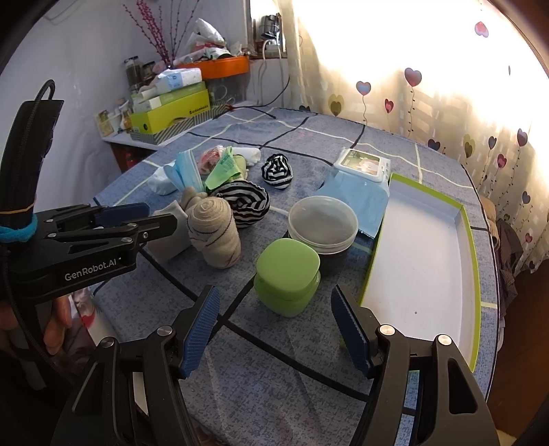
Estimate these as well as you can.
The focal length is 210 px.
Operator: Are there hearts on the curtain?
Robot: Yes, there are.
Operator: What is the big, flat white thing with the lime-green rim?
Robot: It looks like a shallow rectangular tray or bin.
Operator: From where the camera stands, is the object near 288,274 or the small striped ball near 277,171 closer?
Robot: the object near 288,274
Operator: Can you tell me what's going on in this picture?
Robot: Black robotic grippers reach over a table covered in a grey-blue cloth, which holds rolled-up striped fabric, crumpled cloths, a green object, a white tub and a large white tray, with a sunlit curtain behind.
